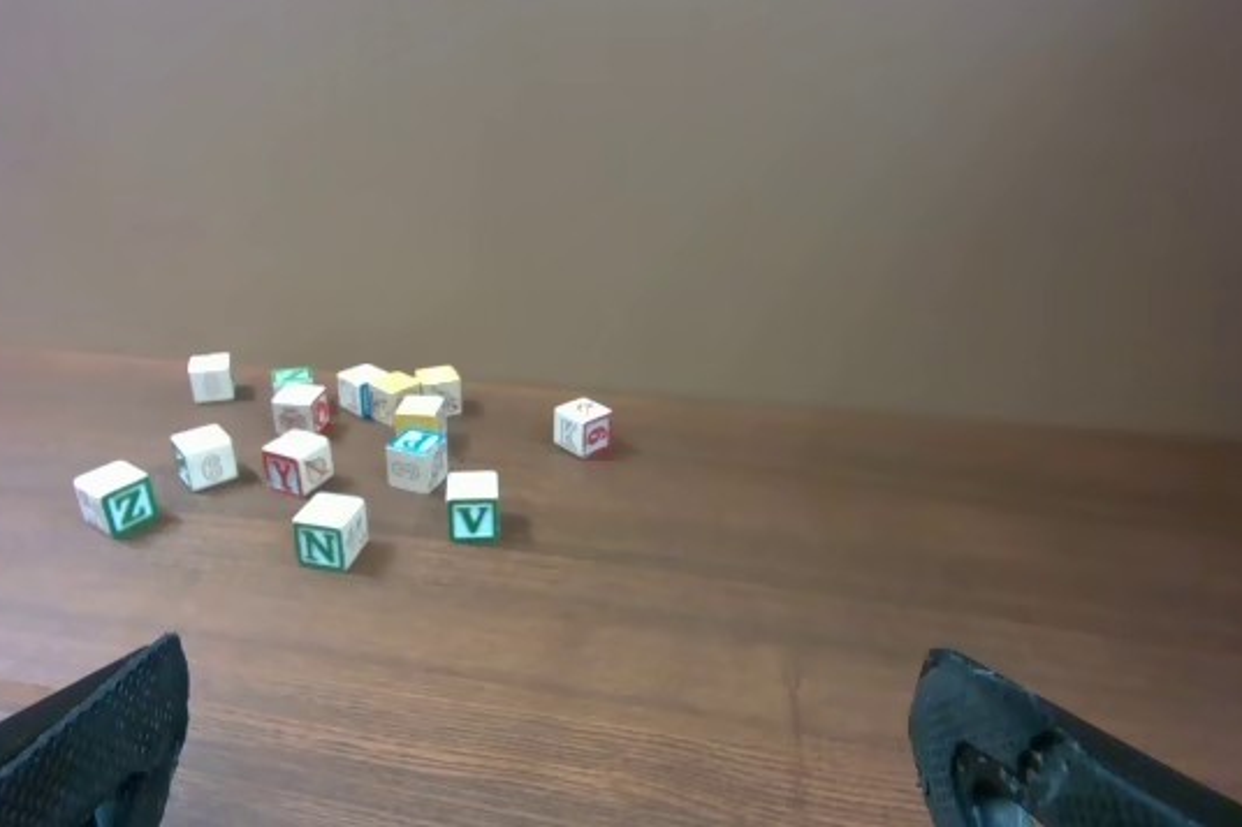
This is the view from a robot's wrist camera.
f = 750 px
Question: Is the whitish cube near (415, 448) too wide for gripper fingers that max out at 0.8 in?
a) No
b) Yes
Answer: b)

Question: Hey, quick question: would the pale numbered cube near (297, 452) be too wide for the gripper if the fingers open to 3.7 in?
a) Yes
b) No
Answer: b)

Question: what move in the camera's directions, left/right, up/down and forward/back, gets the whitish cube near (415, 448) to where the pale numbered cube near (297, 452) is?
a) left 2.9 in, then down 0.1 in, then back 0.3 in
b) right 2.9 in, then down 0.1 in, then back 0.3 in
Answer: a)

